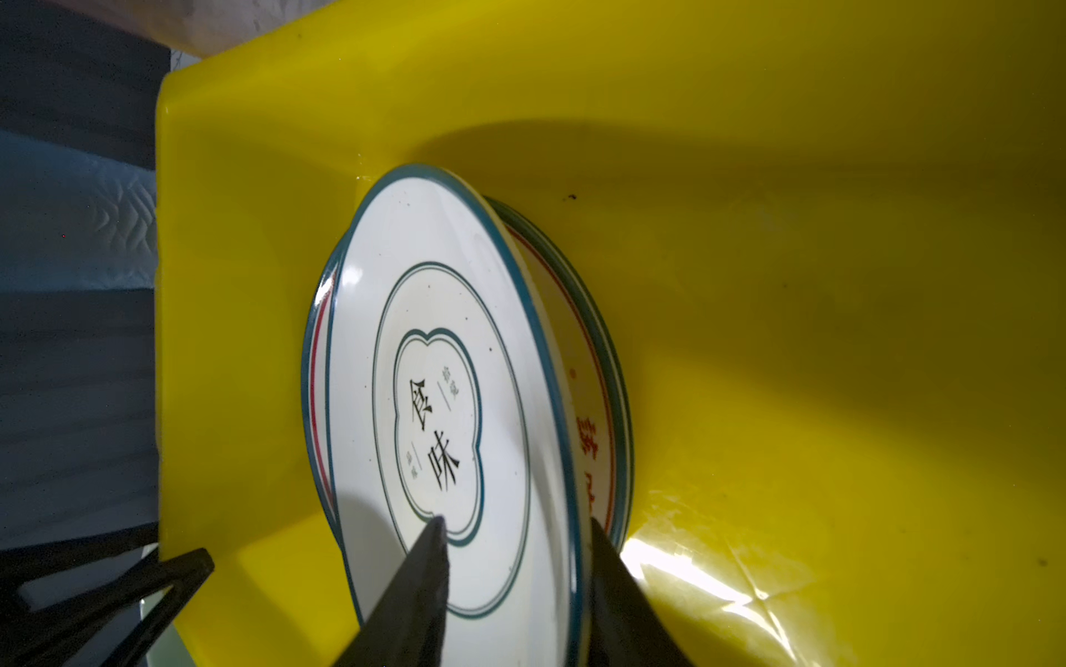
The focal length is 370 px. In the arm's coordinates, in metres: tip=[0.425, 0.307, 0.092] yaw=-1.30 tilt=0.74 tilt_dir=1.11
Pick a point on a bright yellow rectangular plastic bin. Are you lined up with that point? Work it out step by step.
Bright yellow rectangular plastic bin: pixel (790, 174)
Going straight down, the gripper lands at: (533, 519)
Gap right in the picture ≈ 0.060 m
Gap up in the picture ≈ 0.094 m
Picture right, in the arm's axes = (cos(yaw), sin(yaw)) = (cos(-1.30), sin(-1.30)) = (0.267, -0.964)
Picture up, in the arm's axes = (-sin(yaw), cos(yaw)) = (0.964, 0.267)
Move = gap right × picture right + gap up × picture up = 0.060 × (0.267, -0.964) + 0.094 × (0.964, 0.267) = (0.107, -0.033) m
Goal = tip + move = (0.425, 0.307) + (0.107, -0.033) = (0.532, 0.274) m
Distance to move = √(0.107² + (-0.033)²) = 0.112 m
Lined up (within 0.02 m)? 0.112 ≥ 0.02, so no
